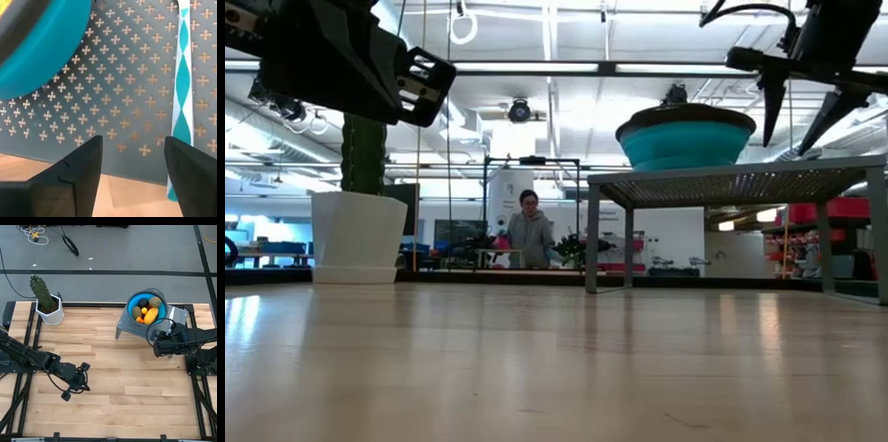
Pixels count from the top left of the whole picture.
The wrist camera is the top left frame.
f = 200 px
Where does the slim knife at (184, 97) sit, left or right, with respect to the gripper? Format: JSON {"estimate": "right"}
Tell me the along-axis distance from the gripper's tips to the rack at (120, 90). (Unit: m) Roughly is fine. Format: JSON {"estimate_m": 0.04}
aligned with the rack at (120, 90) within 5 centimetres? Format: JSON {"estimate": true}
